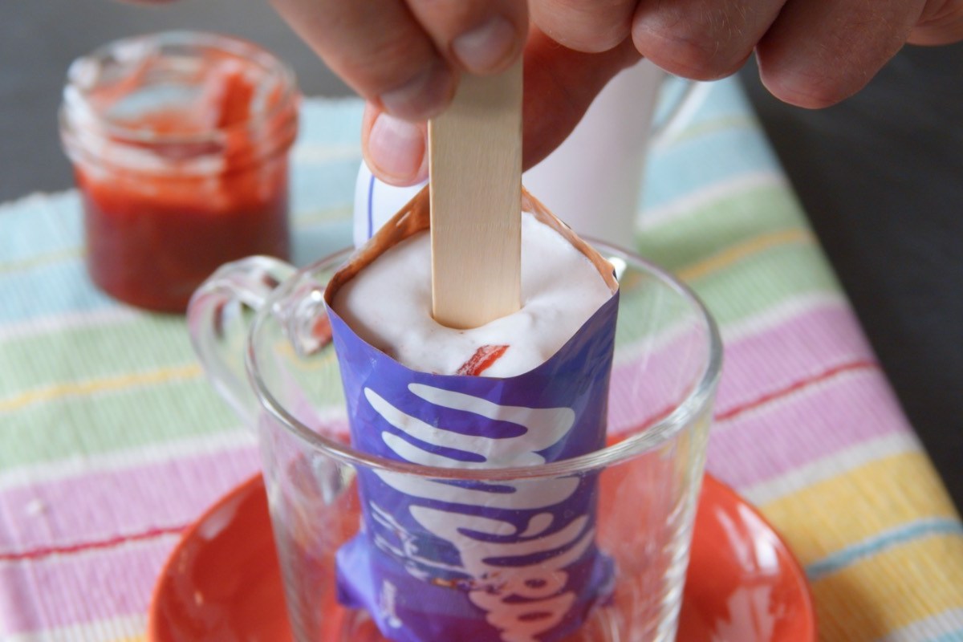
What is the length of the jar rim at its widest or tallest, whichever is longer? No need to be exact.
It comes to about 68 mm.
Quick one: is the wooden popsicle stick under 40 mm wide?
Yes
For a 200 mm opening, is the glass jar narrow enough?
Yes
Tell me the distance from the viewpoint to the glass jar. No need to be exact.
The camera is 504 mm from the glass jar.
